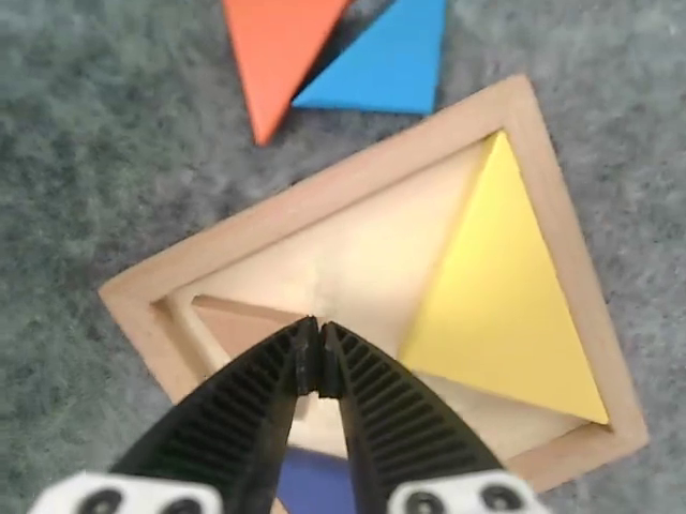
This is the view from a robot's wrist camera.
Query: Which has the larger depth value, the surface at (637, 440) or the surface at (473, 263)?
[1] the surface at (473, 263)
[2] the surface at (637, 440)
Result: [2] the surface at (637, 440)
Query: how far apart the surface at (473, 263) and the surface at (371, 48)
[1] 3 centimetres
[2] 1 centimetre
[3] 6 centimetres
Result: [3] 6 centimetres
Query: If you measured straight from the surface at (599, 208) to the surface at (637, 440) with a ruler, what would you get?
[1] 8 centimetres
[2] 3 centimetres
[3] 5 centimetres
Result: [1] 8 centimetres
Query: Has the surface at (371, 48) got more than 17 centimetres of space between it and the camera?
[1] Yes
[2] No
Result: [2] No
